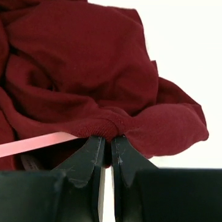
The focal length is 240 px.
So is the t-shirt at 74,56 further from the camera than 31 cm, would you say? Yes or no?
No.
So is the point at 14,42 further from the camera than 14 cm, would you say? Yes or no?
Yes.
So is the point at 144,22 further from the camera than 58 cm, would you say? Yes or no?
No.
